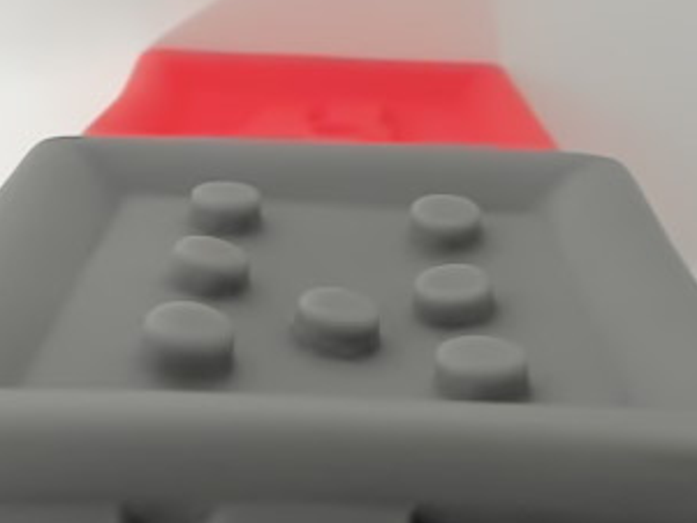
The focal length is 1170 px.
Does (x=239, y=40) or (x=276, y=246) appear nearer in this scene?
(x=276, y=246)

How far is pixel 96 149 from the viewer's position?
0.331 ft

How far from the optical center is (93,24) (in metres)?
0.168

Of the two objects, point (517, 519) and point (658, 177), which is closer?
point (517, 519)

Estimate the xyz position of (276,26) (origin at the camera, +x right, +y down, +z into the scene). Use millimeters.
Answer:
(-10, -34, 168)

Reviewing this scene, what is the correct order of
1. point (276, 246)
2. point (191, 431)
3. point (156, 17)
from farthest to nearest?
point (156, 17) → point (276, 246) → point (191, 431)

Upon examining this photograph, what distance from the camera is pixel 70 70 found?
17.0cm

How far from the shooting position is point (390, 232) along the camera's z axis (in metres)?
0.096

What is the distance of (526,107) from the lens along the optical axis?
0.163m

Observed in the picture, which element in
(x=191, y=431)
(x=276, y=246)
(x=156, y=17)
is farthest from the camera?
(x=156, y=17)

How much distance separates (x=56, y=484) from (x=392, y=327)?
2.6 centimetres

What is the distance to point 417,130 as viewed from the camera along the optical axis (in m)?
0.156

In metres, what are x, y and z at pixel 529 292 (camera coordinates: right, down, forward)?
(0.014, 0.002, 0.089)

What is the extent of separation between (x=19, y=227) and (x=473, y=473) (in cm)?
4.0

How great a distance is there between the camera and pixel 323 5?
0.167 meters

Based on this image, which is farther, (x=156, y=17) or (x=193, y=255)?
(x=156, y=17)

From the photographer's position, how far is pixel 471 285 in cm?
8.5

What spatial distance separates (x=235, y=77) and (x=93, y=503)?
102mm

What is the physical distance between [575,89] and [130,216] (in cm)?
9.4

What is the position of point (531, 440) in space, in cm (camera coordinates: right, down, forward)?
(1.1, 1.1, 7.1)

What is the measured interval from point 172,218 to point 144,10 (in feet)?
0.263

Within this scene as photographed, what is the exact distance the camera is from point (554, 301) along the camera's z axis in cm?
8.8
